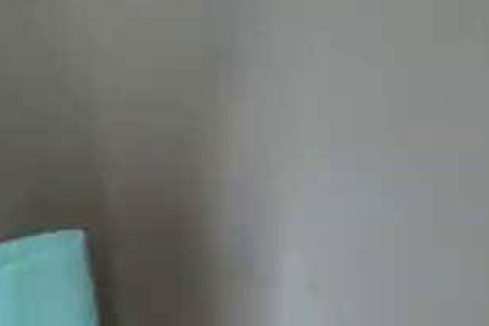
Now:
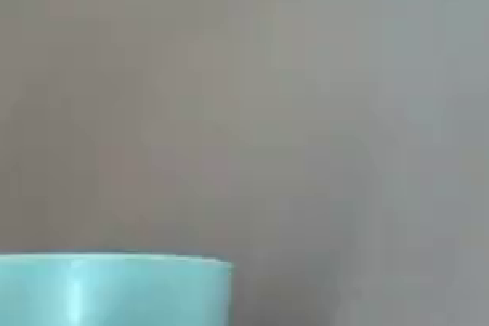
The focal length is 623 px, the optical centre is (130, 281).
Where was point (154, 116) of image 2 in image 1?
[13, 107]
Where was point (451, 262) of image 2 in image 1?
[244, 180]
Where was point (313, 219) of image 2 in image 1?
[146, 167]
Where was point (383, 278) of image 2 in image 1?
[201, 201]
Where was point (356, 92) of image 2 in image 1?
[159, 59]
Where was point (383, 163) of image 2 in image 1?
[188, 113]
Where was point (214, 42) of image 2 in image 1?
[43, 35]
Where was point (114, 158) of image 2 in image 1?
out of view
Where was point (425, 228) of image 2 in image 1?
[224, 158]
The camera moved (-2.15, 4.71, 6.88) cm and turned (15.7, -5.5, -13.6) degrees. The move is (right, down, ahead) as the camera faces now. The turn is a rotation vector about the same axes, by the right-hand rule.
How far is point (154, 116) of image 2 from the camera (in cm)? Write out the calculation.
In image 1: (13, 107)
Lens distortion: small
Corrected for the turn = (13, 107) rotated by (-15.7, 5.5, 13.6) degrees = (99, 267)
Parallax in y = 267 - 116 = 151 px
Pixels from centre = 267 - 281 = -14 px
Depth = (focal length * move down - pixels from centre * move ahead) / parallax = (623 * 4.71 - (-14) * 6.88) / 151 = (2934.33 - (-96.32)) / 151 = 3030.65 / 151 = 20.1 cm
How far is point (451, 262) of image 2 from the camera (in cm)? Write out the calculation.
In image 1: (244, 180)
Lens distortion: small
Corrected for the turn = (244, 180) rotated by (-15.7, 5.5, 13.6) degrees = (308, 388)
Parallax in x = 308 - 451 = -143 px
Pixels from centre = 308 - 130 = 178 px
Depth = (focal length * move right - pixels from centre * move ahead) / parallax = (623 * (-2.15) - 178 * 6.88) / (-143) = (-1339.45 - 1224.64) / (-143) = -2564.09 / (-143) = 17.9 cm
